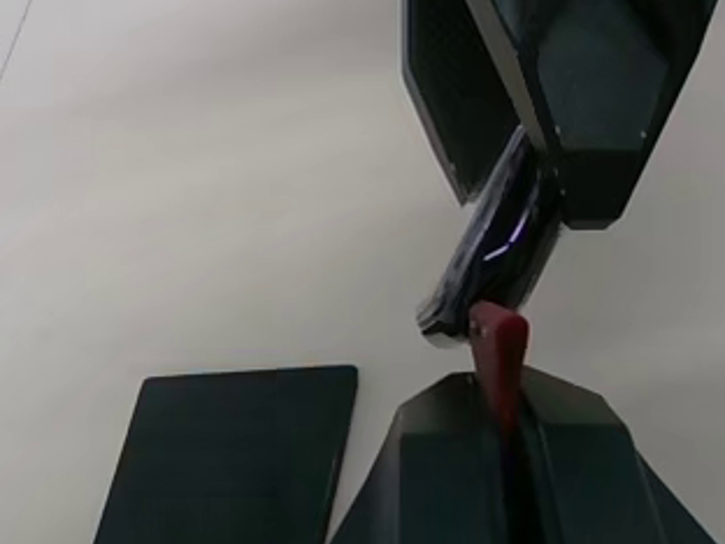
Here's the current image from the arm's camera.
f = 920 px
Do you think the dark red strap at (498, 342) or pixel (463, 294) is closer to the camera?
=> the dark red strap at (498, 342)
what's the real distance pixel (233, 459) to the dark red strap at (498, 342)
[cm] Roughly is fine. Spell it out.
=> sixteen centimetres
Estimate depth: pixel (691, 3). [cm] Roughly is fine. Spell it out.
=> nine centimetres
At what distance from the camera does pixel (110, 363) appear? [cm] Roughly is fine. Spell it out.
=> twenty-seven centimetres
Ranking pixel (233, 459) and pixel (484, 435) by distance from the camera, which comes out farther?
=> pixel (233, 459)
the camera and pixel (400, 417) more than 5 centimetres apart? (yes/no)
=> yes
What depth would a depth sensor at the camera report for pixel (112, 466)? [cm] Roughly is fine. Spell it out.
=> twenty-five centimetres
Estimate how far pixel (112, 466) lies from pixel (691, 3) in the physical scene. [cm] Roughly is fine. Spell it out.
=> twenty centimetres
